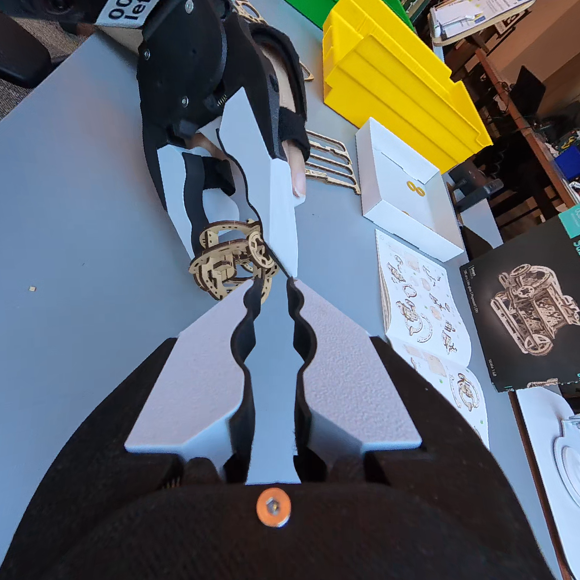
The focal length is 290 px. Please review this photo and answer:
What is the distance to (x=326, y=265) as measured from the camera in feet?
1.012

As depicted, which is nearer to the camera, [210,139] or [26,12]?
[26,12]

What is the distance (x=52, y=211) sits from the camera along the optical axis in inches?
7.21

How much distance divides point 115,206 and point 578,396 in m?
1.506

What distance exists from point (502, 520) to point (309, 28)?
77.7 cm

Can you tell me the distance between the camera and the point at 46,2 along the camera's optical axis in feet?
0.404

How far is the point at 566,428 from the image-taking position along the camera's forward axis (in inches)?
16.72

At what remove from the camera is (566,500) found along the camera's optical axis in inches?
13.82

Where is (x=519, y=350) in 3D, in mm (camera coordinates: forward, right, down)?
(369, 281, 76)

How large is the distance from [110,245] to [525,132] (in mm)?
2493

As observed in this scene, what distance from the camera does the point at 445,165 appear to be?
0.554 meters

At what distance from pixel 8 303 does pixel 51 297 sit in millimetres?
19

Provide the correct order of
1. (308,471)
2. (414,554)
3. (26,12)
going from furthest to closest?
(308,471), (26,12), (414,554)

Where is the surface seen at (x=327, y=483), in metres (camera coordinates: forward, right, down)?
(0.054, 0.007, 0.037)

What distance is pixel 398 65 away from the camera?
423mm

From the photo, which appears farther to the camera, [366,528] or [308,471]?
[308,471]

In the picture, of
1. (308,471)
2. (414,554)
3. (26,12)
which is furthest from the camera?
(308,471)

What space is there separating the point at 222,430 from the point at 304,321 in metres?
0.047

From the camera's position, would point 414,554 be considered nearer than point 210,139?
Yes

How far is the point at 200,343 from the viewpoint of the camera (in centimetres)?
9.0

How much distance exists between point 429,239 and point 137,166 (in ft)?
1.200

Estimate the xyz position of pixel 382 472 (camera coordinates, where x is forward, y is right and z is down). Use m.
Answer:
(0.058, 0.018, 0.037)

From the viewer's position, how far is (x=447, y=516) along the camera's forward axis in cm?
5.1
